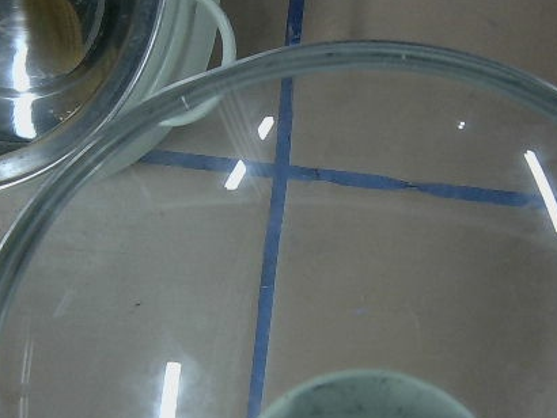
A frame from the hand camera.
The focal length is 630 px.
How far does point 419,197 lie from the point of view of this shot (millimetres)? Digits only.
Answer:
435
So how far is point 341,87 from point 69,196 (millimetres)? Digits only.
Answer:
270
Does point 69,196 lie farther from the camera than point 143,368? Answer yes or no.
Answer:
No.
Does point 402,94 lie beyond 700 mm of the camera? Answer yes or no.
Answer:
No.
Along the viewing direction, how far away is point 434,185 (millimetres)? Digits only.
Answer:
433
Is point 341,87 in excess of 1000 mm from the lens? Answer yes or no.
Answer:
No.
